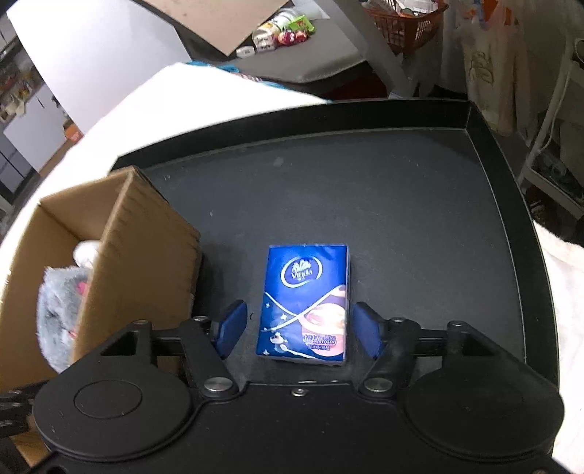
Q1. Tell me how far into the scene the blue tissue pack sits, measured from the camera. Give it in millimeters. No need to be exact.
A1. From the viewpoint of this photo, the blue tissue pack is 128 mm away.

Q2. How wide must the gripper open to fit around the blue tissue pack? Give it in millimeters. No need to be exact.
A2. The real width of the blue tissue pack is roughly 42 mm.

